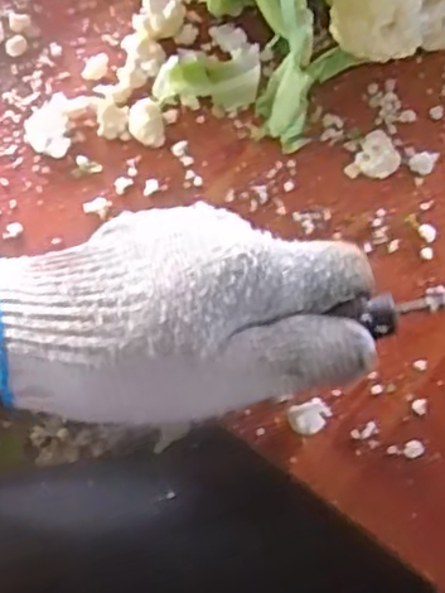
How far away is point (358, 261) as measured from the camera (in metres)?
0.295

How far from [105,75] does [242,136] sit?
7.1 cm

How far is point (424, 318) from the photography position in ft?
1.155

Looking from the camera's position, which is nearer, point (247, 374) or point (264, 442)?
point (247, 374)

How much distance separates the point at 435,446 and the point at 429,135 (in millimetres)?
144

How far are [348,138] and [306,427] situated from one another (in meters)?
0.138

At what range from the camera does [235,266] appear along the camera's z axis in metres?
0.269

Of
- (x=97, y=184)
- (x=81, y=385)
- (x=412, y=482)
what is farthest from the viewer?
(x=97, y=184)

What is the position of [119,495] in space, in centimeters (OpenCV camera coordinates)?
(-4.3, 8.2, 34.3)

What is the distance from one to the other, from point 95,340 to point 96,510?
0.340 feet

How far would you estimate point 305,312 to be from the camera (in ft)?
0.934

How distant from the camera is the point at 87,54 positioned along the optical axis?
0.391 m

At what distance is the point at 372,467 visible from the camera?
33.5cm

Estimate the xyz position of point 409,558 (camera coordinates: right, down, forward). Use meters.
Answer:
(0.074, 0.103, 0.325)

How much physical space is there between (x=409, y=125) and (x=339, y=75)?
0.134 feet

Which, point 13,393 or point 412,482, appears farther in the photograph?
point 412,482

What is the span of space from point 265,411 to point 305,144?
125 millimetres

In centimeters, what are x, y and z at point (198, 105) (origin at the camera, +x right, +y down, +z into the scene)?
(-1.1, -8.9, 38.1)

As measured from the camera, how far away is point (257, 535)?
1.082 ft

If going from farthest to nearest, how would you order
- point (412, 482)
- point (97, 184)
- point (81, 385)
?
point (97, 184), point (412, 482), point (81, 385)

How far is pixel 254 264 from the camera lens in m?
0.270

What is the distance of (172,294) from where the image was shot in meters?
0.266
